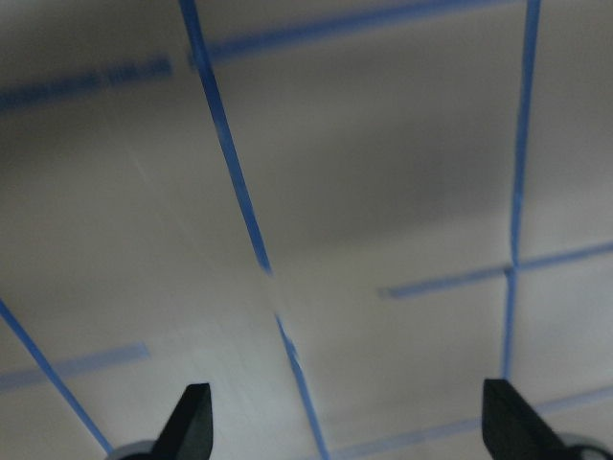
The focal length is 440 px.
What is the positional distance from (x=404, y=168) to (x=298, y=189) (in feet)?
0.28

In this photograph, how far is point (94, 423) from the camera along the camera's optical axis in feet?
1.45

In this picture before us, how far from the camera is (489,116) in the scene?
341 millimetres

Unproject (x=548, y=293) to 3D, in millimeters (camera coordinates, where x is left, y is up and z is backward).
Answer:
(-227, -62, -423)

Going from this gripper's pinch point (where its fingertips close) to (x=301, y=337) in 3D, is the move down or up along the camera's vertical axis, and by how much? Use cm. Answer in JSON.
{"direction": "down", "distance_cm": 4.4}

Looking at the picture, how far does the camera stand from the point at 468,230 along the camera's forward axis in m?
0.39

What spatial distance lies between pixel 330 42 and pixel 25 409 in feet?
1.43

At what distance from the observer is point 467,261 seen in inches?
15.67

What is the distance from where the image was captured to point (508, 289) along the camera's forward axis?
1.366 feet

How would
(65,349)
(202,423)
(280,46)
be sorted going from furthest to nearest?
(65,349) > (280,46) > (202,423)

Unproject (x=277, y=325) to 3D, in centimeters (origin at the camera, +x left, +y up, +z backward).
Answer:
(3.1, -8.9, -41.0)

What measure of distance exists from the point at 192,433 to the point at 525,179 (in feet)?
1.10

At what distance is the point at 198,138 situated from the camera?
1.077 feet

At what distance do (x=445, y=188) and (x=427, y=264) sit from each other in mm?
72

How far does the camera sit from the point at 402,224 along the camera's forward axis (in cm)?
37.6

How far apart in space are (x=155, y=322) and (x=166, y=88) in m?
0.20

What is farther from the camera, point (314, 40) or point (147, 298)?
point (147, 298)

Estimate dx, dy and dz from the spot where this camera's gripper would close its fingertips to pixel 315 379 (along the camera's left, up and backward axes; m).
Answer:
(0.007, -0.091, -0.283)

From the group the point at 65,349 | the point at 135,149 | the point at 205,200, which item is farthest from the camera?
the point at 65,349

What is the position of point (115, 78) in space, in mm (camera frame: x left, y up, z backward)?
(134, 104, -304)

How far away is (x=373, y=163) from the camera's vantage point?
1.146 ft

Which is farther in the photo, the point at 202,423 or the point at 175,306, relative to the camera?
the point at 175,306

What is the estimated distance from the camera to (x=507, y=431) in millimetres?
127

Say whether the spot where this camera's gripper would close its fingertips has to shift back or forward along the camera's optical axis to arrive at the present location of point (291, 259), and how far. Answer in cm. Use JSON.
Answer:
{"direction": "forward", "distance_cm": 22.0}

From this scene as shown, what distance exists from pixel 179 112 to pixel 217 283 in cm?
14.7

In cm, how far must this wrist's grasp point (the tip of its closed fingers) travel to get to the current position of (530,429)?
6.5

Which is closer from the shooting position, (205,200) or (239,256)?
(205,200)
